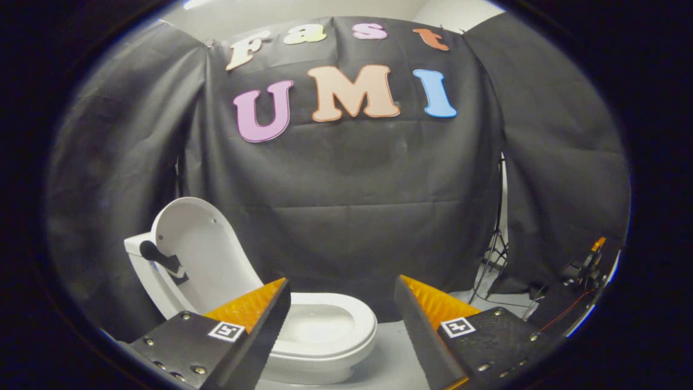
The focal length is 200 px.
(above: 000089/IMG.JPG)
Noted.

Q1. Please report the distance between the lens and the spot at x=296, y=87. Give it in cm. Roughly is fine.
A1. 74

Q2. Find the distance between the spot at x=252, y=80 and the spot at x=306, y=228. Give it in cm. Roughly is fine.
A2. 87

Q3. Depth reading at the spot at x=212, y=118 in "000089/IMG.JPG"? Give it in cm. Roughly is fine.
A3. 78

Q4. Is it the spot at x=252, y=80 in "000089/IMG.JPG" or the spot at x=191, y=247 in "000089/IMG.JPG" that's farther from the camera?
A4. spot at x=252, y=80 in "000089/IMG.JPG"

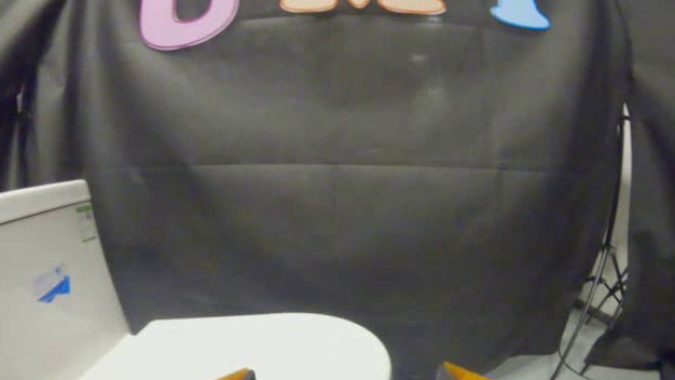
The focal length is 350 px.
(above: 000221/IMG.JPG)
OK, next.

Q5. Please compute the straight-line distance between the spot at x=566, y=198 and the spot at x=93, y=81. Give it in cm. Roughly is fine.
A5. 121

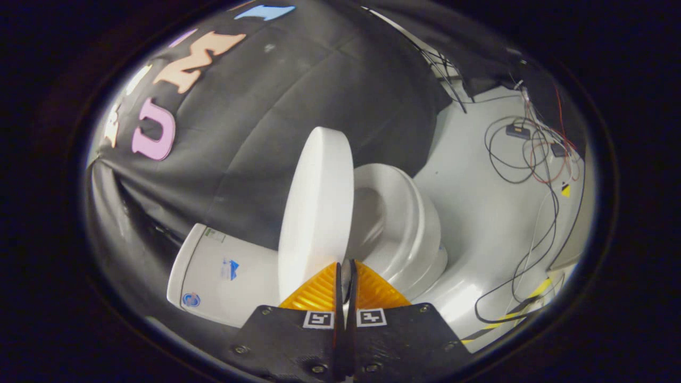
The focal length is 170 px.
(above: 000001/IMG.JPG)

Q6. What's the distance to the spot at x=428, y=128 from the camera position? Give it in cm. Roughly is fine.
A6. 68

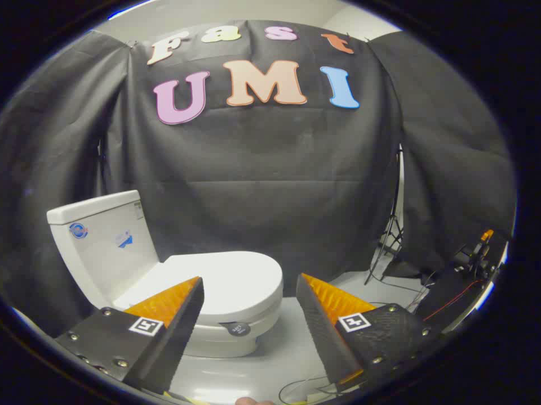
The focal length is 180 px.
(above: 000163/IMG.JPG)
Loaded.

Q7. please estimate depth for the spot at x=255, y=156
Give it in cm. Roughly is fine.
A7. 75

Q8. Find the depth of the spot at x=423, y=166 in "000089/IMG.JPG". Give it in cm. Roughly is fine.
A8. 74

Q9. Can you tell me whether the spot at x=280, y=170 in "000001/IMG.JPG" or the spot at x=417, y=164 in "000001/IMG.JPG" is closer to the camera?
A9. spot at x=280, y=170 in "000001/IMG.JPG"

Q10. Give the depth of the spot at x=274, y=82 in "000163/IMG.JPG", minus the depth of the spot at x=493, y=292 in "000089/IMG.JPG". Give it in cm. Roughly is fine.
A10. -12

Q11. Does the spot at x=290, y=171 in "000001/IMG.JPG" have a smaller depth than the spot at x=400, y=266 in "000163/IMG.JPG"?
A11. Yes

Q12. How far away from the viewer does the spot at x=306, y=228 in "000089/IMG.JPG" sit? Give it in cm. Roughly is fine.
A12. 79

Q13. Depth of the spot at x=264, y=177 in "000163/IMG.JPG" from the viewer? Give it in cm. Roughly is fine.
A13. 76

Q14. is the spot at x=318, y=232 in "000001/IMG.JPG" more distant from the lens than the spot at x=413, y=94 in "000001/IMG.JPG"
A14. No

